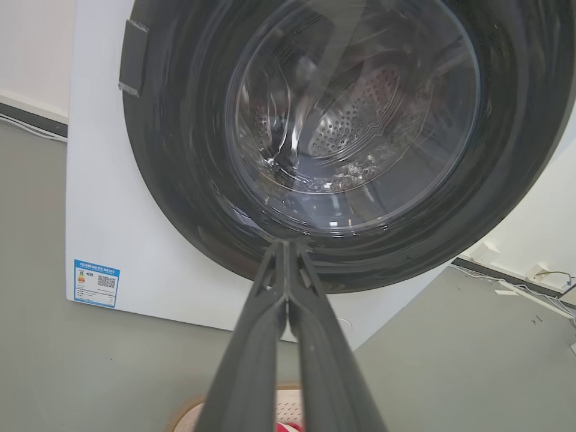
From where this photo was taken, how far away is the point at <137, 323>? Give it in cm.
Close to 55 cm.
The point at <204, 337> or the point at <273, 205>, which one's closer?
the point at <273, 205>
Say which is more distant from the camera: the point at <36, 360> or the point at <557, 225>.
It's the point at <557, 225>.
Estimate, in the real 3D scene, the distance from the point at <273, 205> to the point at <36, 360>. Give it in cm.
I'd say 44 cm.
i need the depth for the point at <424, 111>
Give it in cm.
I'd say 36 cm.
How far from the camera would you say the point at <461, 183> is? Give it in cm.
38 cm from the camera.
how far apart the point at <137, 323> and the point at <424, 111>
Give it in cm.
Straight line: 60 cm.
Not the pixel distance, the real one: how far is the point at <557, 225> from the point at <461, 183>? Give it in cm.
About 98 cm.
